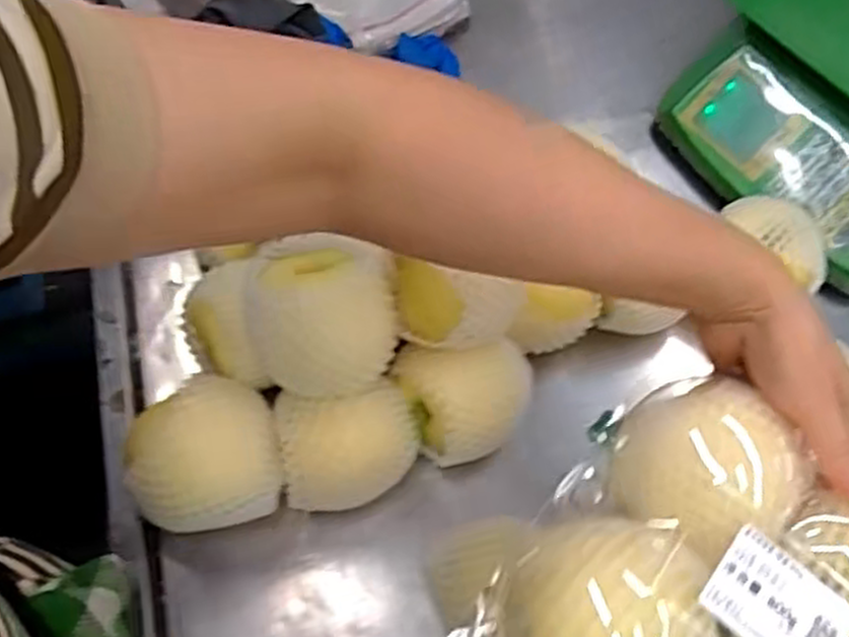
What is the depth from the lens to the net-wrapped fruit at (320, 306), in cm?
50.3
